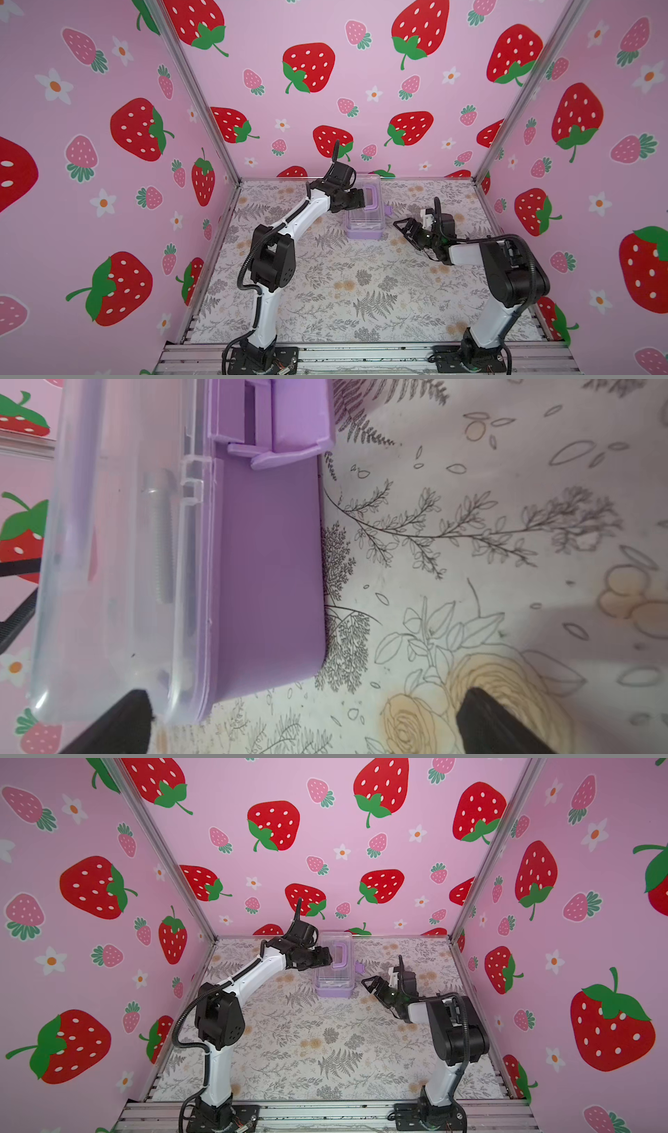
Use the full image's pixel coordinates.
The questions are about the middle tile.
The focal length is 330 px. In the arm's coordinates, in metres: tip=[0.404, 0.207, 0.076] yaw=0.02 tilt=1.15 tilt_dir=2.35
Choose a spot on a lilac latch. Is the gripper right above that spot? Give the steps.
Lilac latch: at (295, 404)
Spot straight below the gripper: (433, 684)
Offset right in the picture ≈ -0.032 m
Offset up in the picture ≈ 0.118 m
Picture right, in the arm's axes = (cos(yaw), sin(yaw)) = (cos(0.02), sin(0.02)) = (1.000, 0.020)
Picture up, in the arm's axes = (-sin(yaw), cos(yaw)) = (-0.020, 1.000)
Move = offset right × picture right + offset up × picture up = -0.032 × (1.000, 0.020) + 0.118 × (-0.020, 1.000) = (-0.034, 0.117) m
Goal = tip + move = (0.404, 0.207) + (-0.034, 0.117) = (0.370, 0.324) m
Distance to move = √((-0.034)² + 0.117²) = 0.122 m
Lined up (within 0.02 m)? 0.122 ≥ 0.02, so no
